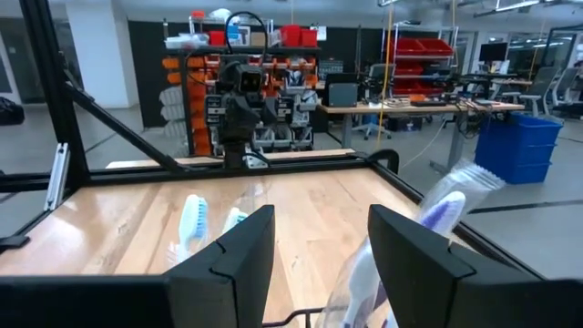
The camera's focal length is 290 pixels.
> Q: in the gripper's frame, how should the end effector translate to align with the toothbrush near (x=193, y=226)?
Left by 7.9 cm, then down by 5.5 cm.
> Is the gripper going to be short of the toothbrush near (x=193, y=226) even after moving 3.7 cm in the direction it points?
Yes.
